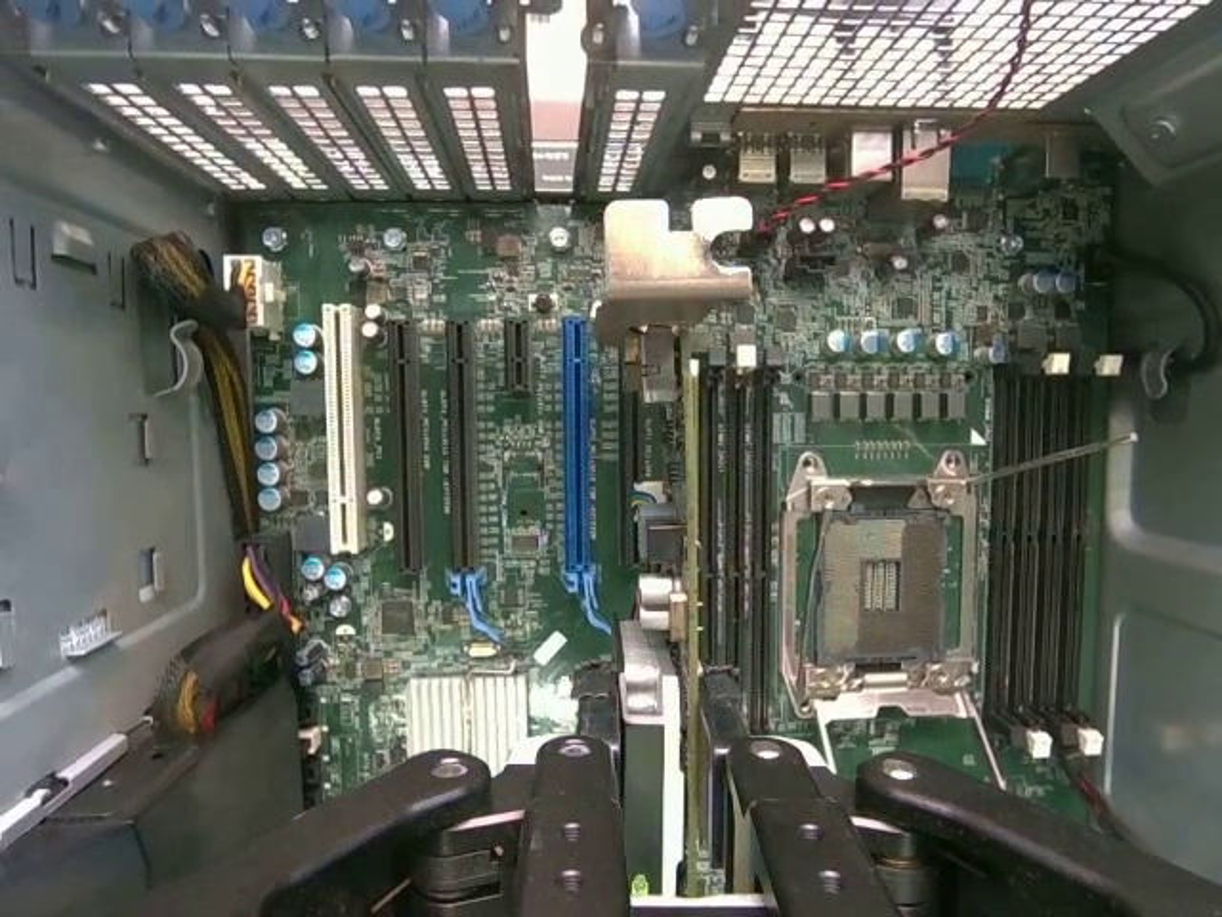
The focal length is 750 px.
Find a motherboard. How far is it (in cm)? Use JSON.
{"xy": [472, 472], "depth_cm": 27.1}
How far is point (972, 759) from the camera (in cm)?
29.6
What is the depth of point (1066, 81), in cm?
22.2
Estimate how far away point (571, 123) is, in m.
0.200
